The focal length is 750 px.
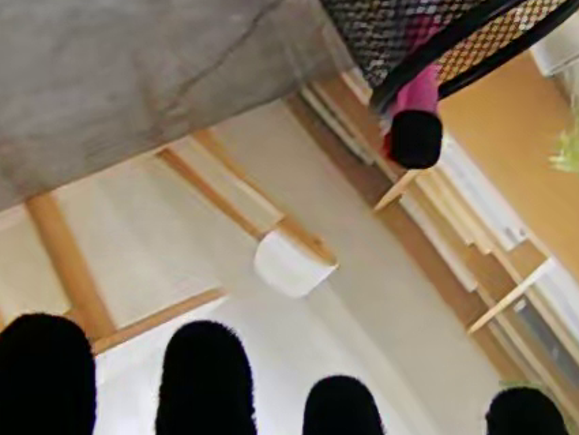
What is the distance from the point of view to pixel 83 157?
467mm

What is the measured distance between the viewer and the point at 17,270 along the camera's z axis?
460 millimetres

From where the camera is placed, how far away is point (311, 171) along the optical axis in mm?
545

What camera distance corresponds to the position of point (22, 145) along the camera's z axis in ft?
1.310

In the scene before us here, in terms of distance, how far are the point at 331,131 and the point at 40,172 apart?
0.698 feet

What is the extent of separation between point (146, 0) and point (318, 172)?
0.247 m

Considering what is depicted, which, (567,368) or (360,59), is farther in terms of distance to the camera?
(567,368)

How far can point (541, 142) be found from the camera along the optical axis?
0.619 m

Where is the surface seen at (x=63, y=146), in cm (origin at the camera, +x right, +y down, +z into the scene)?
(-12.1, -3.8, 42.9)

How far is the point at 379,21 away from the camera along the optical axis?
0.240 m

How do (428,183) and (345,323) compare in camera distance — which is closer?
(345,323)

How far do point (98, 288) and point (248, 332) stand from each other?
9.2 cm

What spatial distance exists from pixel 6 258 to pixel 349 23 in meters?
0.295

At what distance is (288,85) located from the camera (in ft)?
1.796

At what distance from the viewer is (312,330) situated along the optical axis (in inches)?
18.89

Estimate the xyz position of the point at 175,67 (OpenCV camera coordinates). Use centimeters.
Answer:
(-5.8, -7.8, 40.5)

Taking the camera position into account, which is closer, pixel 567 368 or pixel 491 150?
pixel 567 368

